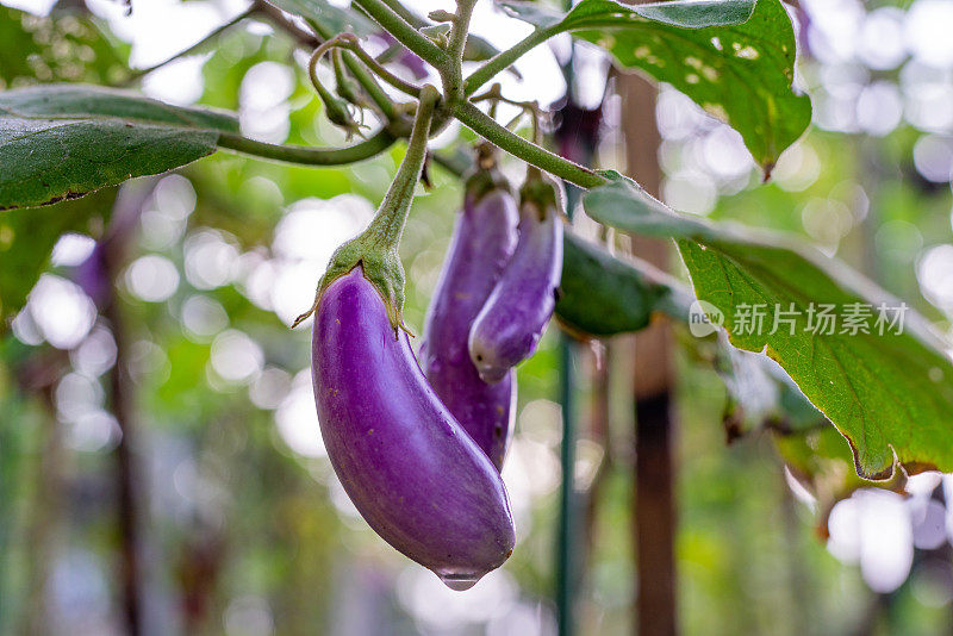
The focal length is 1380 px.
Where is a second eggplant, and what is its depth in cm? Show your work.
Position in the image: (463, 307)
Edges: (483, 157), (494, 465)
Size in the image = sqrt((494 - 483)^2 + (465 - 157)^2) = 308 px
Actual size ≈ 13.4 cm
Depth = focal length * actual size / size in the image = 1380 * 13.4 / 308 = 60.0 cm
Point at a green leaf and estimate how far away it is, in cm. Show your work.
Position in the image: (608, 292)
Edges: (562, 275), (683, 315)
Size in the image = sqrt((683 - 562)^2 + (315 - 275)^2) = 127 px
Actual size ≈ 6.9 cm
Depth = focal length * actual size / size in the image = 1380 * 6.9 / 127 = 75.0 cm
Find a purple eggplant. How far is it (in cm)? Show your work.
Position in the image: (402, 442)
Edges: (323, 290), (478, 578)
Size in the image = sqrt((478 - 323)^2 + (578 - 290)^2) = 327 px
Actual size ≈ 11.8 cm
Depth = focal length * actual size / size in the image = 1380 * 11.8 / 327 = 49.8 cm
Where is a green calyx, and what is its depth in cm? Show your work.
Position in the image: (388, 223)
Edges: (296, 323), (434, 89)
Size in the image = sqrt((434 - 296)^2 + (323 - 89)^2) = 272 px
Actual size ≈ 10.6 cm
Depth = focal length * actual size / size in the image = 1380 * 10.6 / 272 = 53.8 cm
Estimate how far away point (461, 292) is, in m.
0.603
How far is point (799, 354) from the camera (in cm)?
55.4
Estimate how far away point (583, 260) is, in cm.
74.5
